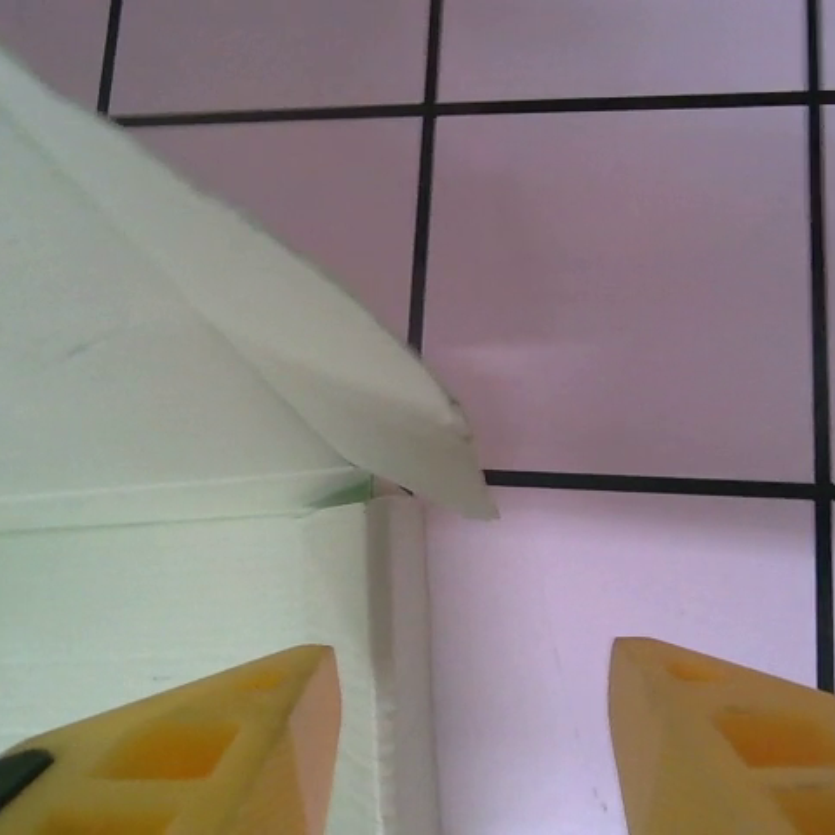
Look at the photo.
<question>Determine whether the paper box at (157, 418) is positioned to the right of the gripper in the frame. (Y/N)</question>
<answer>N</answer>
<question>Distance the end effector must still advance to come level with the paper box at (157, 418) (m)?</question>
<answer>0.090</answer>
